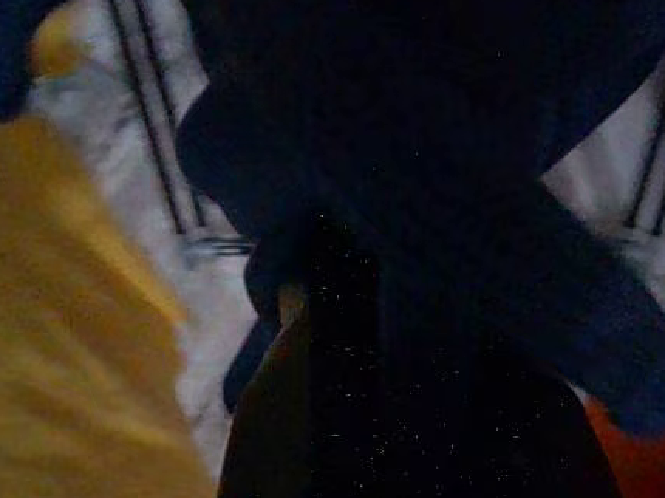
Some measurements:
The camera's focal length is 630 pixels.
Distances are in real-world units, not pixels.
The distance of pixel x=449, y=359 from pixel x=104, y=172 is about 85.9cm.
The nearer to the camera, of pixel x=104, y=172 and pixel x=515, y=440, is pixel x=515, y=440.
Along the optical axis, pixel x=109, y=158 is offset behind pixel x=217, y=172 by 76.8cm.
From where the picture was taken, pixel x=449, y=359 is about 6.1cm away.
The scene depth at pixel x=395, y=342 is 6.3cm.
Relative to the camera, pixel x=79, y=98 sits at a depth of 90.6cm.
